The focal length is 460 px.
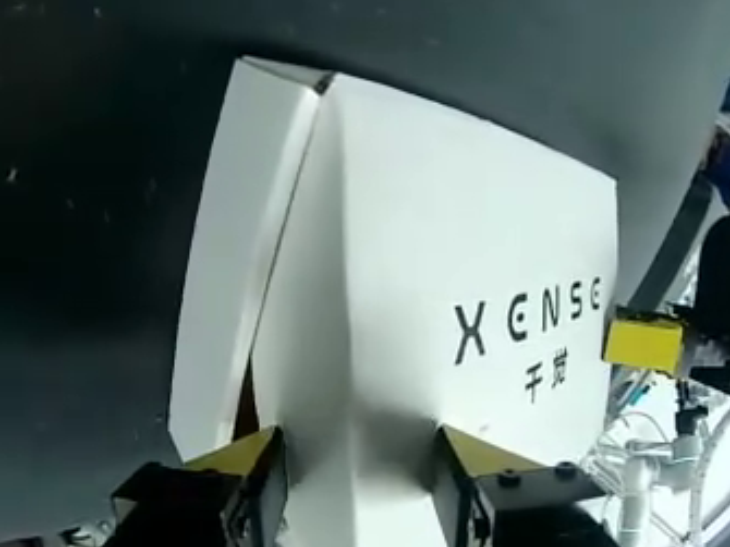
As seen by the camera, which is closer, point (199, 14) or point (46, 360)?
point (199, 14)

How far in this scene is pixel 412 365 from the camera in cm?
10.8

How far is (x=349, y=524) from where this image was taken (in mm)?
103

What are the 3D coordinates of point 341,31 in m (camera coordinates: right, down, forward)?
(-0.007, -0.071, 0.121)

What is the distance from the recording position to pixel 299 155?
0.311 feet

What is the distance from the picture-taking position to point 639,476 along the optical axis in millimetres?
1100

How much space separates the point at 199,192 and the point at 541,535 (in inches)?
4.64

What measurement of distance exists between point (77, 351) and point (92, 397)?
2.2 cm

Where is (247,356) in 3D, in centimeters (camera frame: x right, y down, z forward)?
(-3.1, 2.2, 11.7)

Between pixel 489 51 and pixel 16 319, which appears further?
pixel 489 51

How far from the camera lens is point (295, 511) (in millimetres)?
118

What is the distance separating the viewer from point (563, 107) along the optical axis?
8.55 inches

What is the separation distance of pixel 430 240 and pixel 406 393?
3.7cm

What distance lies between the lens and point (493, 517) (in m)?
0.07

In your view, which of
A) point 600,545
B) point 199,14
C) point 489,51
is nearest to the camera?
point 600,545

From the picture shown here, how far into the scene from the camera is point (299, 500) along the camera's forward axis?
11.5 centimetres

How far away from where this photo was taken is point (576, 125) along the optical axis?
236 mm

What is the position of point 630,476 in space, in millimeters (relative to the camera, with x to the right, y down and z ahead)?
(802, 611, 1120)

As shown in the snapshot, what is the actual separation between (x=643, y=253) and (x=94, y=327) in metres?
0.61

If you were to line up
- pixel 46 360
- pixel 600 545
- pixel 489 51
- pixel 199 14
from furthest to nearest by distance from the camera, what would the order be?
pixel 489 51 > pixel 46 360 > pixel 199 14 > pixel 600 545

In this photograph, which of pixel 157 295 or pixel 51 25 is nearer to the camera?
pixel 51 25

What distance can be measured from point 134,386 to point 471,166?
0.13 m

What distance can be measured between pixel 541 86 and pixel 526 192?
0.09 metres
